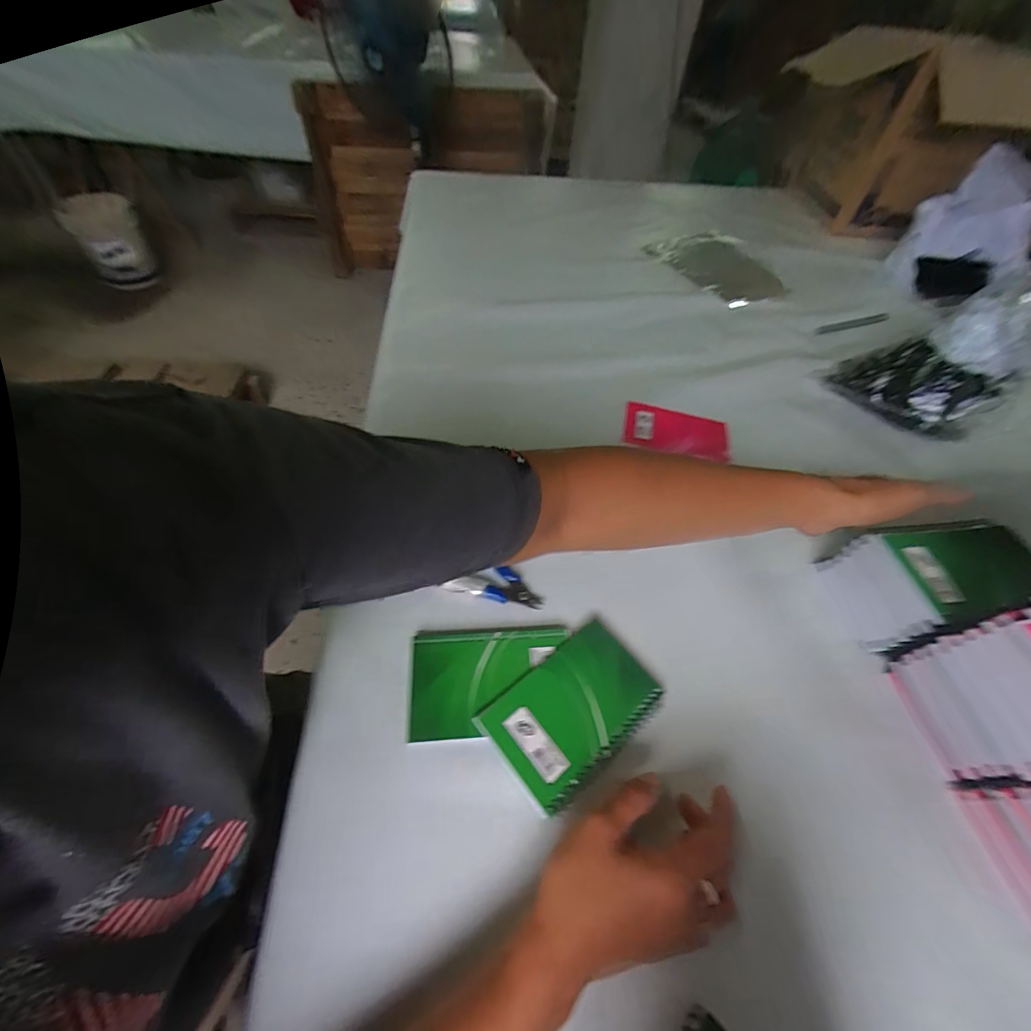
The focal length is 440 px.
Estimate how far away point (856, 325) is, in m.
0.747
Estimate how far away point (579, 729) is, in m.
0.336
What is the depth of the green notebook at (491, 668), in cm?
35.0
